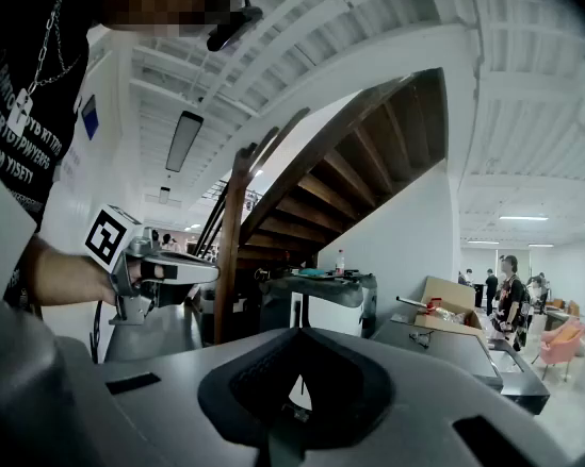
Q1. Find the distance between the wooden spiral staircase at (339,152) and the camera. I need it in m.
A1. 1.22 m.

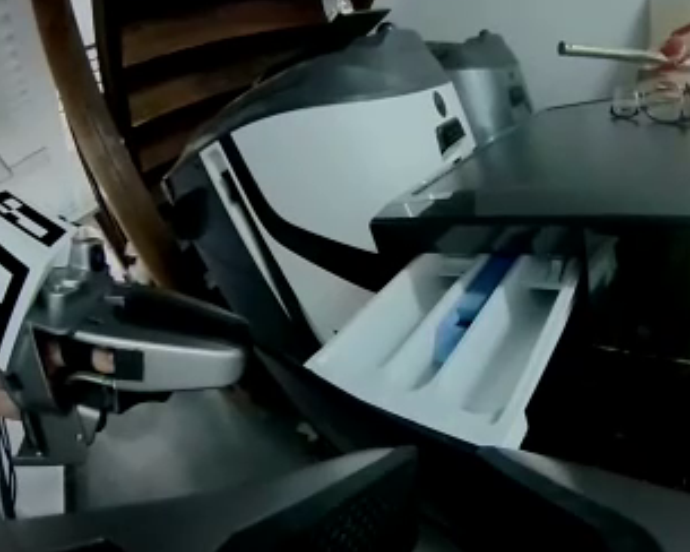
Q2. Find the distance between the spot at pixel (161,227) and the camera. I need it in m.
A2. 1.40 m.

